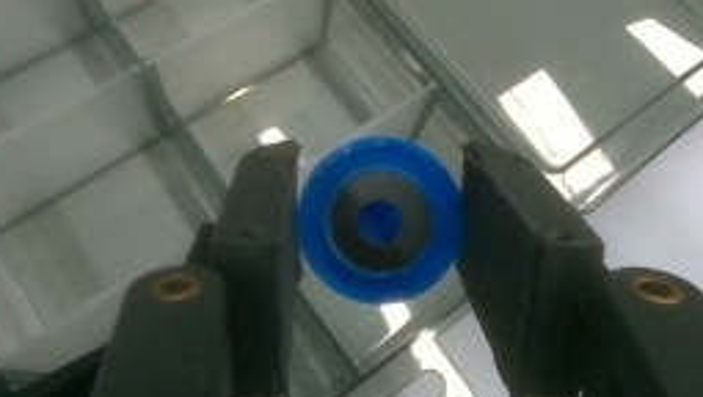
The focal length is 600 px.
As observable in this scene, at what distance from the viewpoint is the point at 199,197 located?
0.184 meters

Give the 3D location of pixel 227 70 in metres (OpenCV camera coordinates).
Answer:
(-0.038, -0.040, 0.180)

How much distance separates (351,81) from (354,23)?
21 millimetres

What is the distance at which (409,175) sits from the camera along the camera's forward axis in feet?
0.288

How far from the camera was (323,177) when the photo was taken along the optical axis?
0.088 metres

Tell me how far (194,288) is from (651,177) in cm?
18.6

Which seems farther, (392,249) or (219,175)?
(219,175)

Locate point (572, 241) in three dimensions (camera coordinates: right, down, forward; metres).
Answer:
(0.025, 0.005, 0.070)

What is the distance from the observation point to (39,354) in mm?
150

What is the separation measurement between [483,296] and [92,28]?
169 millimetres

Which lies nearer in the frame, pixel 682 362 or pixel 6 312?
pixel 682 362

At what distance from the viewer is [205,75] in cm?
17.6

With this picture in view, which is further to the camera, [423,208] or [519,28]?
[519,28]

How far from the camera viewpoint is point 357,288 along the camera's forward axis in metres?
0.091

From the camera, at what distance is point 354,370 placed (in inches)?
5.38

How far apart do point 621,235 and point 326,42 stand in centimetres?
11.7

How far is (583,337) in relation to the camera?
7.2cm

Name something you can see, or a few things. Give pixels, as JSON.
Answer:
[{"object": "small blue ring", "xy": [376, 221]}]
